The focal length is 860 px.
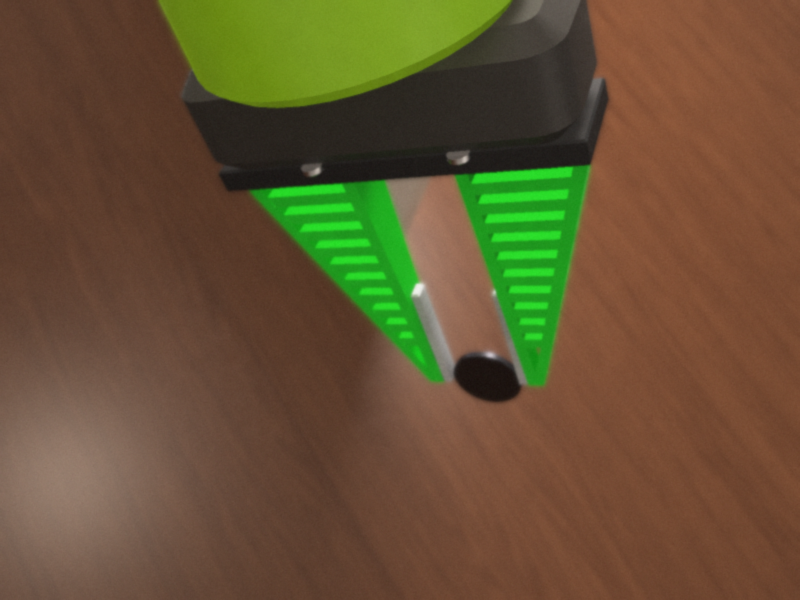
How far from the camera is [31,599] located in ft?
3.179

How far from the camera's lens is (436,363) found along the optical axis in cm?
23.5

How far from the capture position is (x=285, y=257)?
1.239 metres

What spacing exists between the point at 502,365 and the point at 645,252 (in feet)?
3.984

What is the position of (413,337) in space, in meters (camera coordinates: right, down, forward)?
(0.004, 0.010, 0.229)

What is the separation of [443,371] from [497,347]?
101.8 centimetres

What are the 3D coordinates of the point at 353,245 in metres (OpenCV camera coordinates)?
(-0.011, -0.013, 0.209)

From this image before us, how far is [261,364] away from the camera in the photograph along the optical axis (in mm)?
1156

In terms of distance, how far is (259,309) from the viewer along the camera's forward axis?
1192 mm

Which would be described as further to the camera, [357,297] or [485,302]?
[485,302]

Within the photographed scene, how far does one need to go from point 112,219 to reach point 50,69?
28.4 cm

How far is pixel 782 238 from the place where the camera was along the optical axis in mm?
1459

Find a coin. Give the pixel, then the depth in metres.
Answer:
(487,377), 0.235 metres

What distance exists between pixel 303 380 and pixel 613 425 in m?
0.448

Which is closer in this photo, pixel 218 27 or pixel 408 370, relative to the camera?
pixel 218 27

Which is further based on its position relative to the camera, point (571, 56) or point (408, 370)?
point (408, 370)

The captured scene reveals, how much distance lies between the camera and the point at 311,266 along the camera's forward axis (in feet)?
4.072

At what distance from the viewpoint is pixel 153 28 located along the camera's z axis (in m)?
1.379
